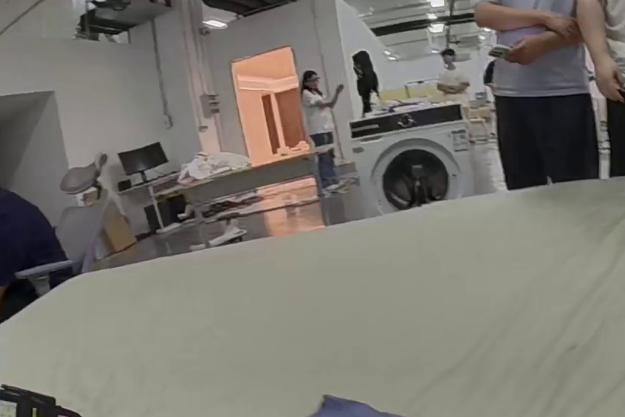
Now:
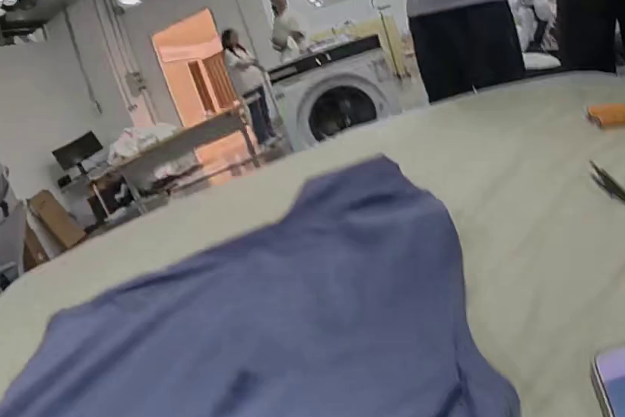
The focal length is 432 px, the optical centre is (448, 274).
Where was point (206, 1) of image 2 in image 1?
[289, 39]
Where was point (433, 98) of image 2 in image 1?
[511, 184]
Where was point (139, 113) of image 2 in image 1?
[208, 135]
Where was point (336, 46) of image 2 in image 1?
[418, 110]
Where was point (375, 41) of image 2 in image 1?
[457, 111]
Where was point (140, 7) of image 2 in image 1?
[225, 32]
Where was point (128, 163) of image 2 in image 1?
[197, 185]
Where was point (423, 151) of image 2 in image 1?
[518, 242]
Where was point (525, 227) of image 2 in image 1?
out of view
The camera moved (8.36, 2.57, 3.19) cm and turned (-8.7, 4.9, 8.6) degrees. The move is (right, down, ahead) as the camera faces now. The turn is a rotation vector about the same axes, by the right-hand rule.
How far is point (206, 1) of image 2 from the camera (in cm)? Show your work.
Same point in image 1: (289, 39)
Lens distortion: too large to triangulate
Depth ≈ 519.3 cm
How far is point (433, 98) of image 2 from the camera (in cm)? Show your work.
Same point in image 1: (511, 184)
Lens distortion: too large to triangulate
Depth ≈ 161.8 cm
